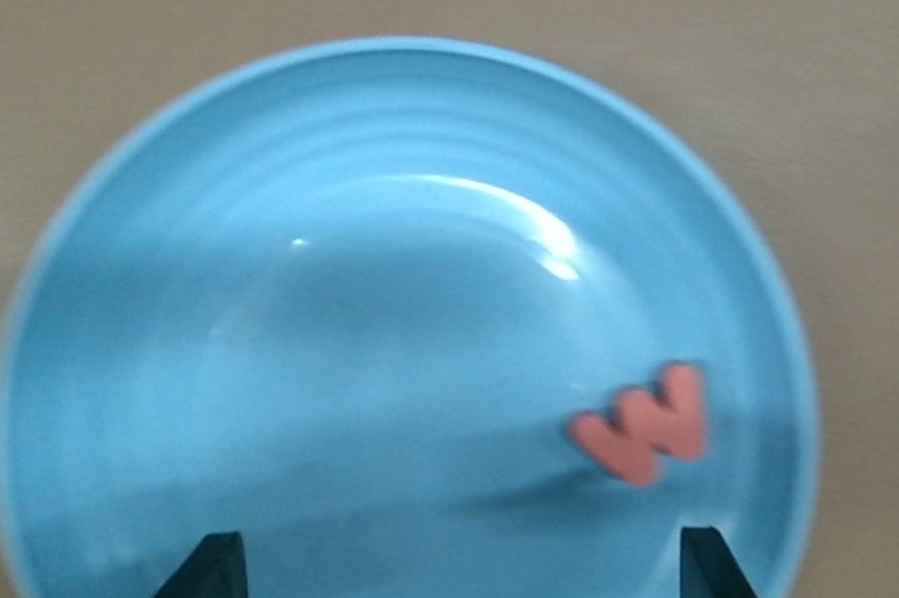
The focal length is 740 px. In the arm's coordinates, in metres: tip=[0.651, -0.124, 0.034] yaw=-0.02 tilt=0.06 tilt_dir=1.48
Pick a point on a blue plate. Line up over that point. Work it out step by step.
Blue plate: at (315, 324)
Where the gripper would land: (470, 492)
Error right in the picture ≈ -0.039 m
Error up in the picture ≈ 0.045 m
Picture right, in the arm's axes = (cos(yaw), sin(yaw)) = (cos(-0.02), sin(-0.02)) = (1.000, -0.020)
Picture up, in the arm's axes = (-sin(yaw), cos(yaw)) = (0.020, 1.000)
Move = error right × picture right + error up × picture up = -0.039 × (1.000, -0.020) + 0.045 × (0.020, 1.000) = (-0.038, 0.046) m
Target = tip + move = (0.651, -0.124) + (-0.038, 0.046) = (0.613, -0.078) m
Distance to move = √((-0.038)² + 0.046²) = 0.060 m
Lined up already (within 0.02 m)? 0.060 ≥ 0.02, so no
